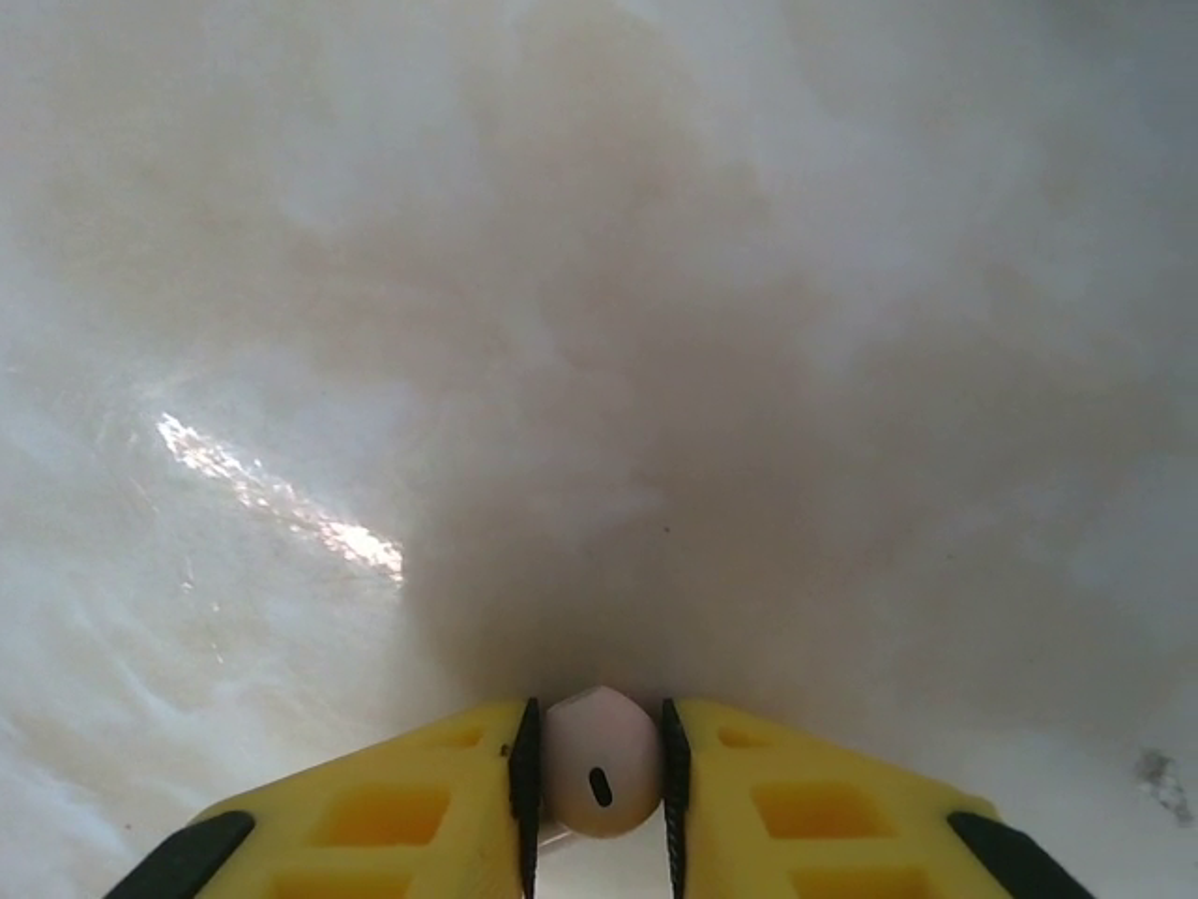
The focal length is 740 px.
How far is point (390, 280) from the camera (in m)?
0.080
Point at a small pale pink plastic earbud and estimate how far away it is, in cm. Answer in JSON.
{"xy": [601, 757], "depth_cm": 8.6}
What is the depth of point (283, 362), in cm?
8.3
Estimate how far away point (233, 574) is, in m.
0.089
